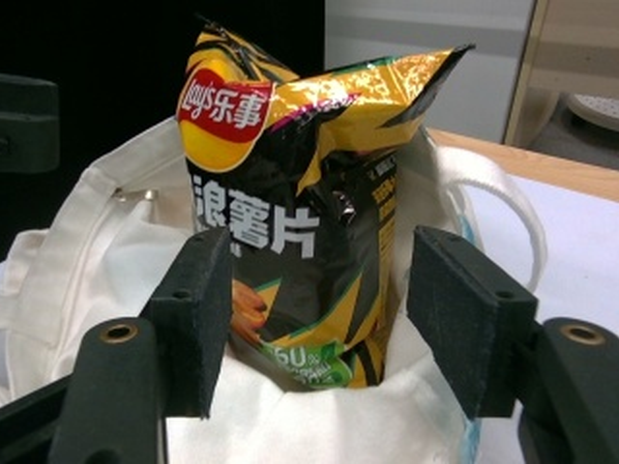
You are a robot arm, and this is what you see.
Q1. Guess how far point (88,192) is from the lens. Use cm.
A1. 29.4 cm.

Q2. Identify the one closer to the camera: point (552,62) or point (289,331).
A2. Point (289,331).

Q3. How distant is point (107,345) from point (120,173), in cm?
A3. 26.9 cm.

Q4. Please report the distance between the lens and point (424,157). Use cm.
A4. 19.8 cm.

